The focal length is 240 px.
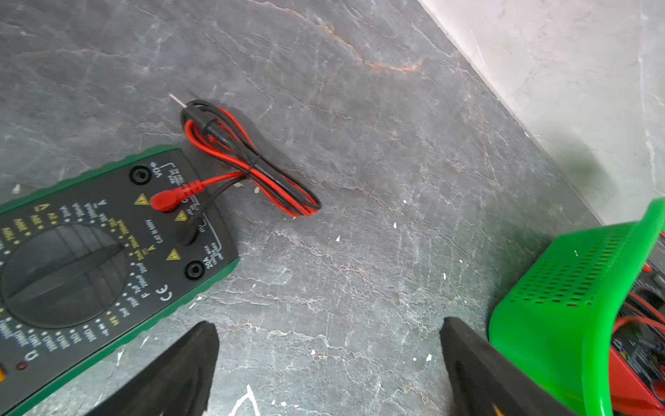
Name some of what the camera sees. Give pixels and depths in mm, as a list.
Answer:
- green multimeter [61,273]: 108 mm
- basket [566,292]: 206 mm

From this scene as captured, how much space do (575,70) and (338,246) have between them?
33.1cm

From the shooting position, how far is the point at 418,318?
0.219m

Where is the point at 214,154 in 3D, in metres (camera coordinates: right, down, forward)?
(-0.073, -0.031, 0.146)

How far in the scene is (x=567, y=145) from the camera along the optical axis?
33.8 cm

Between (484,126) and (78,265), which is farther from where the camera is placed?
(484,126)

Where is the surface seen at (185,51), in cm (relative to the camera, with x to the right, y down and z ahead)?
(-10.3, -10.3, 16.3)

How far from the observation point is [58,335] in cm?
10.8

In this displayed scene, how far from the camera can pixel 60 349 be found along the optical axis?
108 millimetres

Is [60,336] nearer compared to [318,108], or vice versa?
[60,336]

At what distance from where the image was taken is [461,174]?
0.261 meters

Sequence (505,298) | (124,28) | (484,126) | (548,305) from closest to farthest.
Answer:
1. (124,28)
2. (548,305)
3. (505,298)
4. (484,126)

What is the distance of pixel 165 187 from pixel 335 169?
0.119m

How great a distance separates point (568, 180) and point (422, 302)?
310mm

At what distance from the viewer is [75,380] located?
128 millimetres

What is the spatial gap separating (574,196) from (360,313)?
0.374 m

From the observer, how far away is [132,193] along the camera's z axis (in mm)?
123

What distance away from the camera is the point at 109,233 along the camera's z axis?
4.65 inches
